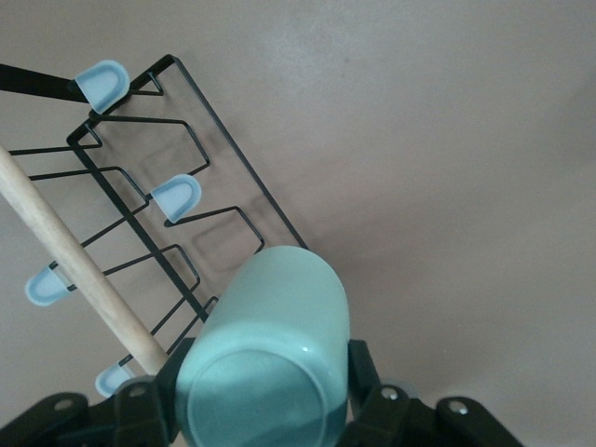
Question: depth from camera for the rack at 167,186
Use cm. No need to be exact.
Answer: approx. 19cm

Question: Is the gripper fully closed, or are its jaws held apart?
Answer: The gripper is open, with its jaws held apart around an object.

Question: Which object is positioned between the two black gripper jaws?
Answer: The mint-coloured cup.

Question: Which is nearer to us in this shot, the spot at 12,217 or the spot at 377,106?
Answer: the spot at 377,106

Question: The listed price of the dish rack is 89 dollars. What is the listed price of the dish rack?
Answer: 89 dollars.

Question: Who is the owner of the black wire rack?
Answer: The photo cannot show this.

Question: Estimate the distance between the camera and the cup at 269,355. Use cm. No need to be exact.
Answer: approx. 11cm

